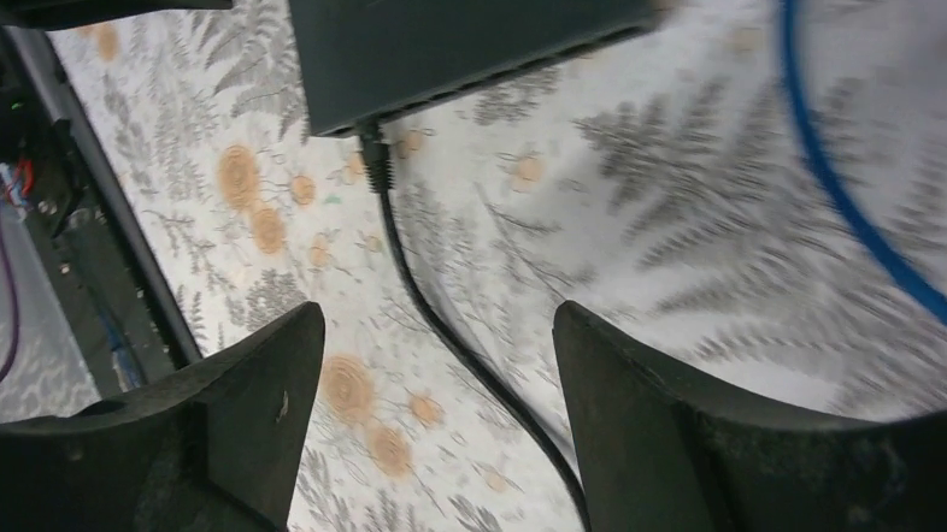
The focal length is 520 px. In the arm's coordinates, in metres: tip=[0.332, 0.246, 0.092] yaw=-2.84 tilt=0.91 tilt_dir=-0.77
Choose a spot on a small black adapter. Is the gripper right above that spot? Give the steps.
Small black adapter: pixel (423, 25)
Going straight down, the gripper lands at: (551, 271)
Error right in the image: about -0.046 m
Error up in the image: about 0.102 m
Image right, in the arm's axes = (cos(yaw), sin(yaw)) = (cos(-2.84), sin(-2.84)) = (-0.955, -0.297)
Image up, in the arm's axes = (-sin(yaw), cos(yaw)) = (0.297, -0.955)
Move = error right * image right + error up * image up = -0.046 * (-0.955, -0.297) + 0.102 * (0.297, -0.955) = (0.074, -0.084) m
Target = tip + move = (0.332, 0.246) + (0.074, -0.084) = (0.406, 0.162) m
Length of the move = sqrt(0.074^2 + (-0.084)^2) = 0.112 m
Lined up (within 0.02 m)? 0.112 >= 0.02, so no
